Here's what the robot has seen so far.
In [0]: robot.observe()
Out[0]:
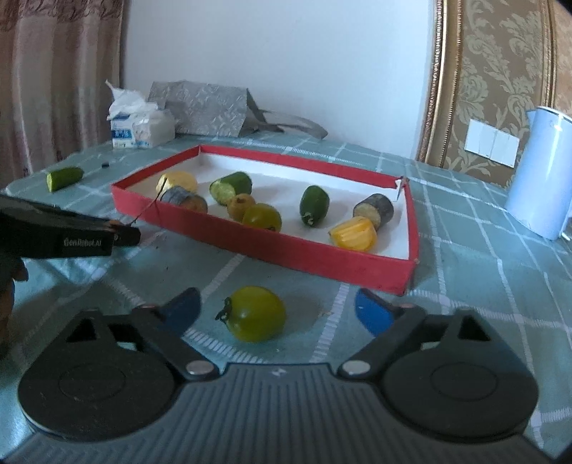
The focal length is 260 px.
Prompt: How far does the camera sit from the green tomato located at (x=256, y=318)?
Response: 14.1 centimetres

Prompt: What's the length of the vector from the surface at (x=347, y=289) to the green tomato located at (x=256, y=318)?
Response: 8.8 centimetres

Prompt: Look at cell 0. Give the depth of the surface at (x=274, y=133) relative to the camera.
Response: 65.1 centimetres

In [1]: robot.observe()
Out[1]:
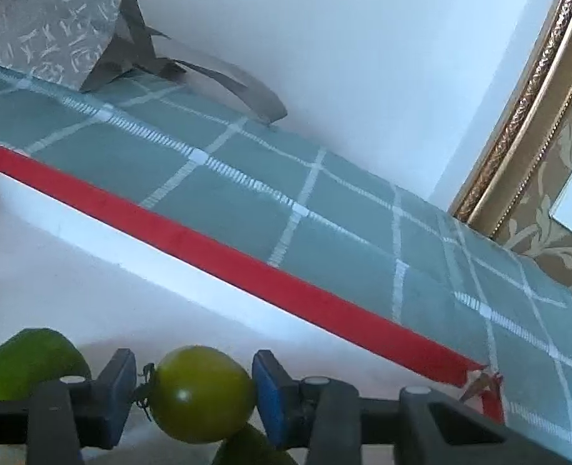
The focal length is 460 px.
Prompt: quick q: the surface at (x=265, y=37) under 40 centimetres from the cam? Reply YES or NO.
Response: NO

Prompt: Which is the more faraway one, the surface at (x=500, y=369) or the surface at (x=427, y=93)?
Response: the surface at (x=427, y=93)

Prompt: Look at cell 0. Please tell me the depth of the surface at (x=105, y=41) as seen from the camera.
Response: 78.5 centimetres

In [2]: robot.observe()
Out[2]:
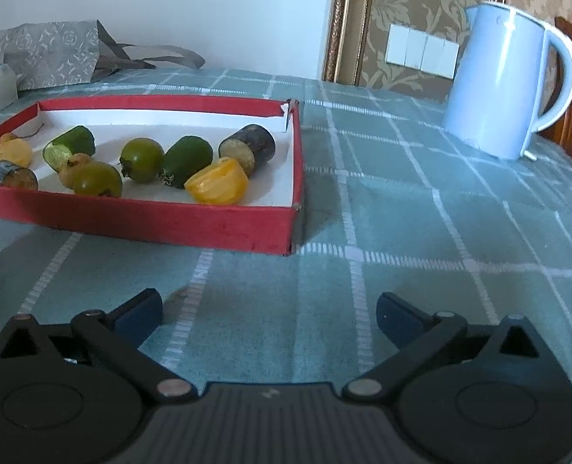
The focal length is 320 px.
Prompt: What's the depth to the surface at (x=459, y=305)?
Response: 17.7 centimetres

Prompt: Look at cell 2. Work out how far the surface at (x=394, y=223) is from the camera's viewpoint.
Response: 23.5 centimetres

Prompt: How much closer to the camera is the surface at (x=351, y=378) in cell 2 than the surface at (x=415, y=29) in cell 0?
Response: 39.7 centimetres

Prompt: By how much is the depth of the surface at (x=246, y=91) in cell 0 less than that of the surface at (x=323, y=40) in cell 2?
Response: 10.6 centimetres

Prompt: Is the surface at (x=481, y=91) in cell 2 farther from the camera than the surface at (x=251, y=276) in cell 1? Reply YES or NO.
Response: YES

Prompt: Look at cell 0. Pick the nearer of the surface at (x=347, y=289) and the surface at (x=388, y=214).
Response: the surface at (x=347, y=289)

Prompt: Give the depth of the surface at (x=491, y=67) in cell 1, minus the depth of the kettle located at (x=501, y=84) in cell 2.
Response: 23.1 centimetres

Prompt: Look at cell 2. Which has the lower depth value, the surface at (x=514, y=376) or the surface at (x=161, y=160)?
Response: the surface at (x=514, y=376)

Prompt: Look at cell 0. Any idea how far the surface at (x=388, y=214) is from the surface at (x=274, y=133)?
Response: 46.6 centimetres

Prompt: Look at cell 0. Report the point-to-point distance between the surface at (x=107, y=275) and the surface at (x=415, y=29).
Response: 88.7 centimetres

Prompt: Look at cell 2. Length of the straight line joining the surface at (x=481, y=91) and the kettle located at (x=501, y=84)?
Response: 3.7 centimetres

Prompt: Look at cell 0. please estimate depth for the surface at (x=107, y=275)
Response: 18.5 centimetres

